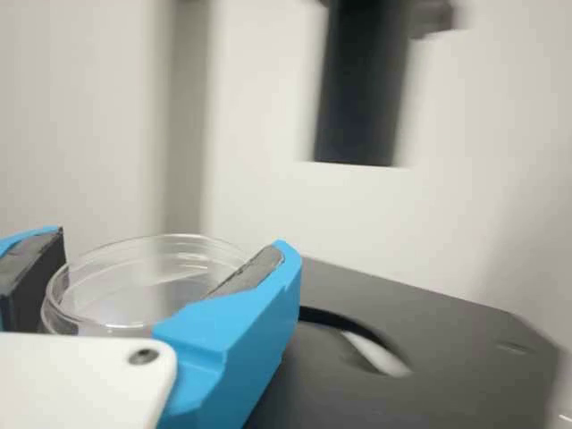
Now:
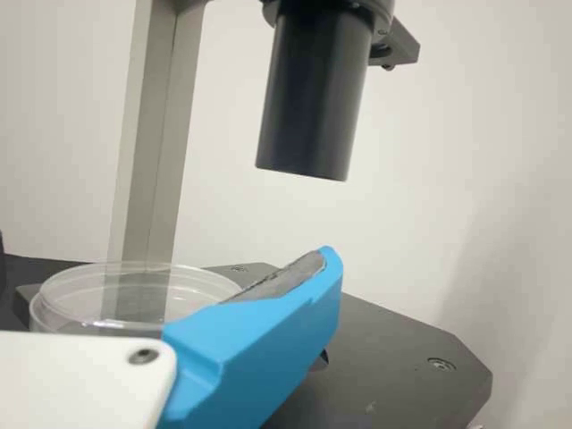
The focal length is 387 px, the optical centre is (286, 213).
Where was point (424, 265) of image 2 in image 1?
[461, 251]
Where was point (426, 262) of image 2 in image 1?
[462, 247]
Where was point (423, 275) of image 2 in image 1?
[459, 261]
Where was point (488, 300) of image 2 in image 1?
[532, 281]
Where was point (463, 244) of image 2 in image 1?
[500, 226]
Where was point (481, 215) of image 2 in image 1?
[517, 195]
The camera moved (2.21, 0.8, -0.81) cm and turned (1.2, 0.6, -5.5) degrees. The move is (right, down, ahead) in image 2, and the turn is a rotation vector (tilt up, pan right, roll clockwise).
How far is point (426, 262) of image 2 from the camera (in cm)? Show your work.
Match in image 1: (462, 247)
Lens distortion: small
Without the rotation = (462, 247) rotated by (-1.2, -0.6, 5.5) degrees = (453, 271)
Disparity in x = 453 - 426 = 27 px
Pixels from centre = 453 - 286 = 167 px
Depth = (focal length · move right - pixels from centre · move ahead) / disparity = (387 · 2.21 - 167 · (-0.81)) / 27 = (855.27 - (-135.27)) / 27 = 990.54 / 27 = 36.7 cm
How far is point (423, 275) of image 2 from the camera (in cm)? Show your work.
Match in image 1: (459, 261)
Lens distortion: small
Without the rotation = (459, 261) rotated by (-1.2, -0.6, 5.5) degrees = (449, 285)
Disparity in x = 449 - 423 = 26 px
Pixels from centre = 449 - 286 = 163 px
Depth = (focal length · move right - pixels from centre · move ahead) / disparity = (387 · 2.21 - 163 · (-0.81)) / 26 = (855.27 - (-132.03)) / 26 = 987.3 / 26 = 38.0 cm
